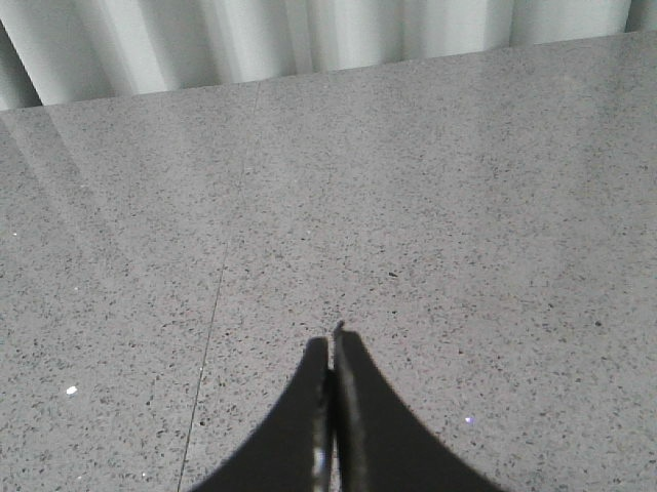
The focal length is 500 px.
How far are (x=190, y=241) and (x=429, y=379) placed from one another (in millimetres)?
217

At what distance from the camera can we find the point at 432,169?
1.443 ft

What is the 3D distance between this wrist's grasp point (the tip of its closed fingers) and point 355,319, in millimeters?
209

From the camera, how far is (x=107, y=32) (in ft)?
2.008

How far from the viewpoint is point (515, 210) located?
0.385 metres

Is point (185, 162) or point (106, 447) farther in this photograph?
point (185, 162)

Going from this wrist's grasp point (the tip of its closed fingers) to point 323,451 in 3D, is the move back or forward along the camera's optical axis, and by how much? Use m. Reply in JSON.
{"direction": "back", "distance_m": 0.044}

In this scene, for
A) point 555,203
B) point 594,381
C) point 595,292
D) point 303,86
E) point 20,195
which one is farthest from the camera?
point 303,86

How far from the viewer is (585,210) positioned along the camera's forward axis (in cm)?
37.6

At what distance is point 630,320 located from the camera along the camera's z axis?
0.982 feet

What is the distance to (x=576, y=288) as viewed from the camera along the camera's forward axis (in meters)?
0.321

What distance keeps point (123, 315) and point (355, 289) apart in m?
0.161

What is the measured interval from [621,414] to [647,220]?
0.538 ft

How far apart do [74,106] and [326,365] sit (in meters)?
0.643

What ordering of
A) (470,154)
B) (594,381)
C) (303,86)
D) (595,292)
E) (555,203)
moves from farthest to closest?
1. (303,86)
2. (470,154)
3. (555,203)
4. (595,292)
5. (594,381)

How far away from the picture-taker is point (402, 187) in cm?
42.5

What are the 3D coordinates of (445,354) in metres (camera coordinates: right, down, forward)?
(0.070, 0.070, 0.296)

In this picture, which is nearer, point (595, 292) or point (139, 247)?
point (595, 292)

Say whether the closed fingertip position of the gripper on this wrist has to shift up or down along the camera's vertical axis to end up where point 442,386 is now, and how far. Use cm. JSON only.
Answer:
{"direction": "down", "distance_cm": 5.3}

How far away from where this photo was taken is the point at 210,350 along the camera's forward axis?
318 mm

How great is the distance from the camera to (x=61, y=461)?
27.3 cm

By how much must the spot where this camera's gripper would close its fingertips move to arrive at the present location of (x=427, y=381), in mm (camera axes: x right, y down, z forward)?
(54, 51, 167)

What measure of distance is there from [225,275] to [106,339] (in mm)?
88

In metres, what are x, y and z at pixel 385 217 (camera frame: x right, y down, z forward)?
(0.047, -0.013, 0.396)

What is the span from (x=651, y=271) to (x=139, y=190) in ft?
1.348

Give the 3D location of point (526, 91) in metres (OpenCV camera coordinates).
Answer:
(0.207, -0.147, 0.525)

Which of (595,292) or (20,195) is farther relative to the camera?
(20,195)
